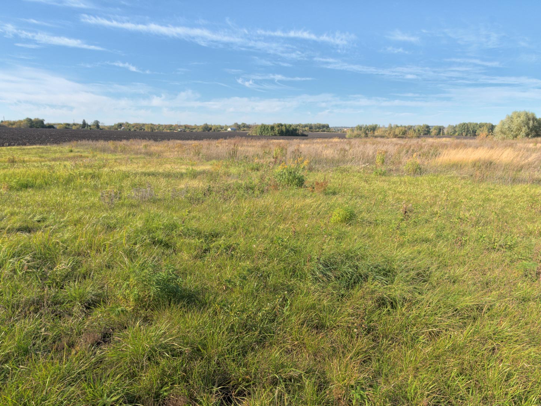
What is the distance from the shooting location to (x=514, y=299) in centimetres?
296

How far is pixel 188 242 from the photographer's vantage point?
12.8 feet

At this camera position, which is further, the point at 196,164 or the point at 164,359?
the point at 196,164

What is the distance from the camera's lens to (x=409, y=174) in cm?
1187

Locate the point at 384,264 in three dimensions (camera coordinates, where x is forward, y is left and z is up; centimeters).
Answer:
(334, -136, -74)

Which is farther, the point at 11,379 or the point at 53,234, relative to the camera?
the point at 53,234

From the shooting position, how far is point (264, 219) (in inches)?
201

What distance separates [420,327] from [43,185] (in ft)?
29.1

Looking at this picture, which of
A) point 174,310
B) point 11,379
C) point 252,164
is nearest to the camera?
point 11,379

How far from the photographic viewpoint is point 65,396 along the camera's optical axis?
1.75 m

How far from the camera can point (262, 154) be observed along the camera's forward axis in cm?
1648

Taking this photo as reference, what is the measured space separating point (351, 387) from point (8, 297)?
3.07 metres

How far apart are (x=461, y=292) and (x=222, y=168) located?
33.4 ft

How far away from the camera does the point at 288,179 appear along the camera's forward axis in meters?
8.31

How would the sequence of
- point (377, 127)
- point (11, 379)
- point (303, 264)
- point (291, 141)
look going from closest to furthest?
point (11, 379)
point (303, 264)
point (291, 141)
point (377, 127)

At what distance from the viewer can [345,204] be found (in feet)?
20.5

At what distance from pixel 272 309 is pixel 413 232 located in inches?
126

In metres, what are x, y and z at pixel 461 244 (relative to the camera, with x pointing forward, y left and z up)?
(4.32, -2.94, -0.63)

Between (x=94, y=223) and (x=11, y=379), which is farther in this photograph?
(x=94, y=223)

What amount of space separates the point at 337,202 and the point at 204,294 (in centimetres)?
442

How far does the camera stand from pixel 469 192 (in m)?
8.16

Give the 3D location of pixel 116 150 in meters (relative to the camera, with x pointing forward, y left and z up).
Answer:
(22.80, 12.75, 4.31)

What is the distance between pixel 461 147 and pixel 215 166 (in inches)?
586
